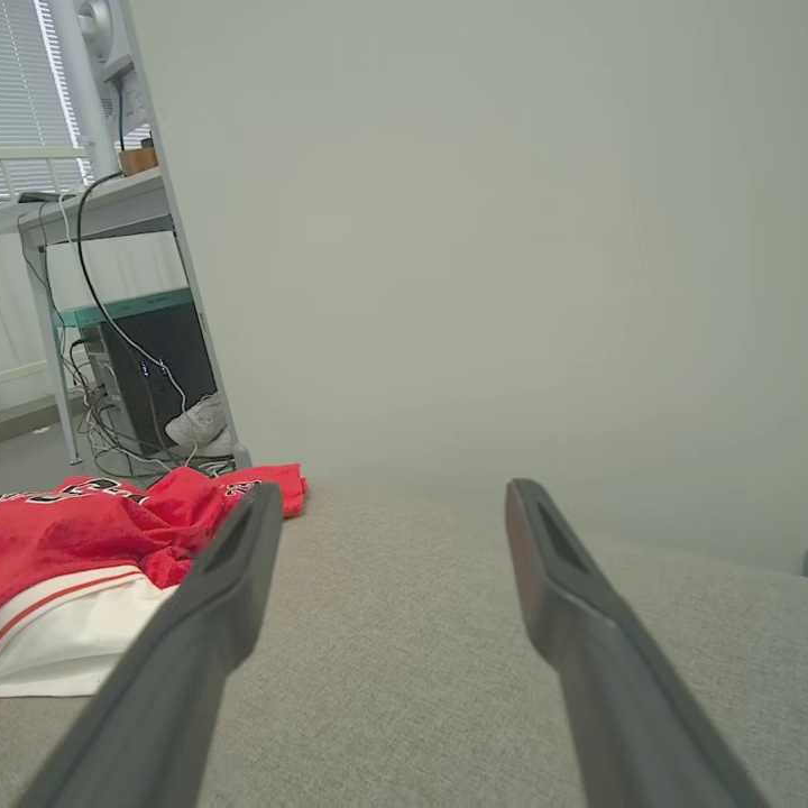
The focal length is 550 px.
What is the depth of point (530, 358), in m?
0.672
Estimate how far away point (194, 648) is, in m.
0.071
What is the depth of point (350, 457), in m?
0.928
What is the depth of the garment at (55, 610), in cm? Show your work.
Actual span ~ 13.2 cm
Edges: (46, 493), (63, 693)
Span in the image = sqrt((63 - 46)**2 + (693 - 493)**2) = 201 px
Distance = focal length * actual span / span in the image = 550 * 13.2 / 201 = 36.1 cm
